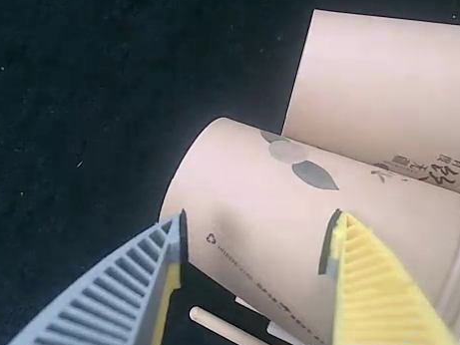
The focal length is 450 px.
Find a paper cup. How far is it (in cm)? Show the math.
Position in the image: (373, 192)
Endpoints: (295, 336), (348, 158)
Size in pixels = sqrt((348 - 295)^2 + (336 - 158)^2) = 186 px
Real size: about 5.9 cm
Distance from the camera = focal length * real size / size in pixels = 450 * 5.9 / 186 = 14.3 cm
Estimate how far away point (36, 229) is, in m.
0.191
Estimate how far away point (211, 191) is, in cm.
14.1
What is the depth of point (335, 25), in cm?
16.7
